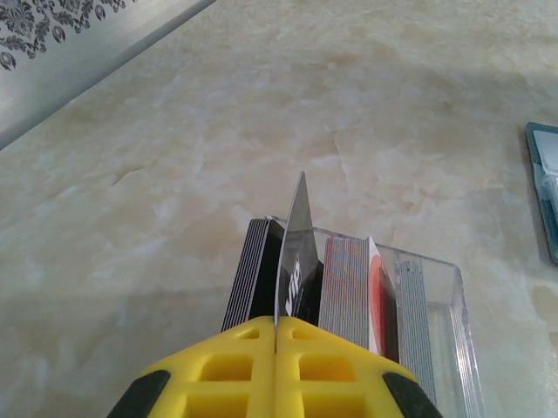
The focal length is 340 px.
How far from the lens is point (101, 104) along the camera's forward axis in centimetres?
33.3

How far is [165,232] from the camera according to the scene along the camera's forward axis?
0.236m

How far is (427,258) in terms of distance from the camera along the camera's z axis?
0.740 ft

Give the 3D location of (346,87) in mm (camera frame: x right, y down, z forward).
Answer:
(77, -131, 359)

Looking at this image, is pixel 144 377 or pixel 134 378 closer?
pixel 144 377

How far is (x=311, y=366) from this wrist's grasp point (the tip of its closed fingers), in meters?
0.024

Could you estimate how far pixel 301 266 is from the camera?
5.32 inches

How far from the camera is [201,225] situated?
24.1 centimetres

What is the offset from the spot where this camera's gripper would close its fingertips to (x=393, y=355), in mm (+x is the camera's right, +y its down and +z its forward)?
(47, 23, 43)

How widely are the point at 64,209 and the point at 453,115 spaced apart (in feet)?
1.151

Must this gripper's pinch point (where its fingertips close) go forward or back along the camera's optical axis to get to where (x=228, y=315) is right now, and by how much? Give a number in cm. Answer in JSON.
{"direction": "forward", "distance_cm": 2.5}

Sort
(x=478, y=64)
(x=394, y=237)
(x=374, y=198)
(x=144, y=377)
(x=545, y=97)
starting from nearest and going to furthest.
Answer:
(x=144, y=377), (x=394, y=237), (x=374, y=198), (x=545, y=97), (x=478, y=64)

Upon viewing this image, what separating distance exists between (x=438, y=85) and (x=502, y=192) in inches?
6.15

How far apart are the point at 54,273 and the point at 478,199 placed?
0.994 feet

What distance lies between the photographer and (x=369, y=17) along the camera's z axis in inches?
18.78

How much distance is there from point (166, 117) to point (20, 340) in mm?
212

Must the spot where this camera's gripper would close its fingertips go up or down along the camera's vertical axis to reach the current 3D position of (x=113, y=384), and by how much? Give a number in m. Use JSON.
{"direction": "down", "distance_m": 0.055}

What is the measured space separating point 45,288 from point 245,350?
191 mm

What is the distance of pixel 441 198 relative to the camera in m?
0.262

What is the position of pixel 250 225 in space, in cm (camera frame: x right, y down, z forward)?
(-1.0, 0.6, 14.8)

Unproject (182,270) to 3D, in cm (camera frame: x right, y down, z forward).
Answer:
(-5.8, 3.7, 21.8)

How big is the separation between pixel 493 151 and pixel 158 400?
0.333m

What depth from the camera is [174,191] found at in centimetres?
26.1

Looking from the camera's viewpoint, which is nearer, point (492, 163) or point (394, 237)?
point (394, 237)

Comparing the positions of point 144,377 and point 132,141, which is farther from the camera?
point 132,141

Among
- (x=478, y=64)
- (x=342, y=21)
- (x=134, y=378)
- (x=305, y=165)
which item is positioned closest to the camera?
(x=134, y=378)

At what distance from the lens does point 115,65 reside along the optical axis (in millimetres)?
396
